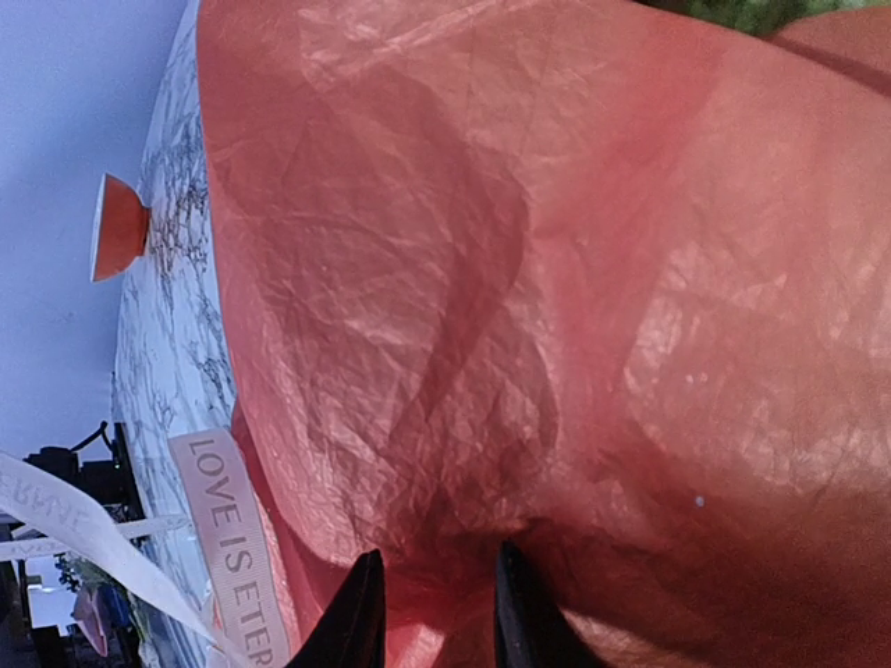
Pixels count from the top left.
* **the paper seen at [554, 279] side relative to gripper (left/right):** right
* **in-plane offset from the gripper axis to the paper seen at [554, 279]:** 0.8 inches right / 2.3 inches up
